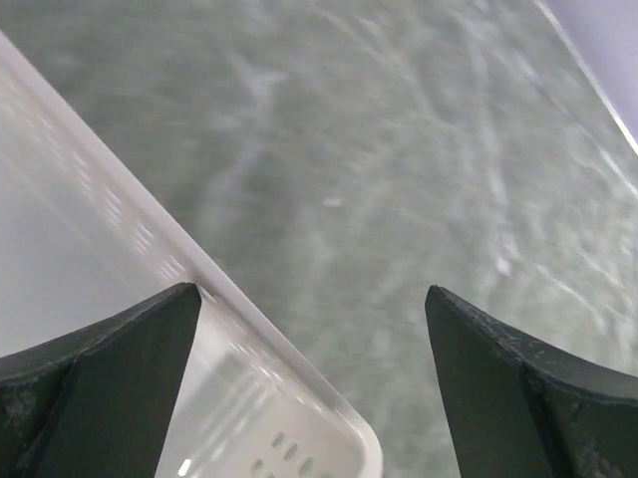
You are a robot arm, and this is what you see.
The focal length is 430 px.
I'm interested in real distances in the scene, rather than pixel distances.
The distance separating the spot at pixel [577, 281] and the spot at pixel [120, 302] is roughly 31.0 centimetres.
Seen from the camera, the spot at pixel [577, 281] lies further off than the spot at pixel [120, 302] by about 12.2 centimetres.
From the viewpoint of this photo, the spot at pixel [325, 279] is 23.7 centimetres away.
Of the two, the spot at pixel [358, 144] and the spot at pixel [525, 219], the one nearest the camera is the spot at pixel [358, 144].
The scene depth at the spot at pixel [568, 45] is 34.9 centimetres.
As the crow flies, the spot at pixel [525, 219] to the spot at pixel [325, 279] is 16.3 centimetres.
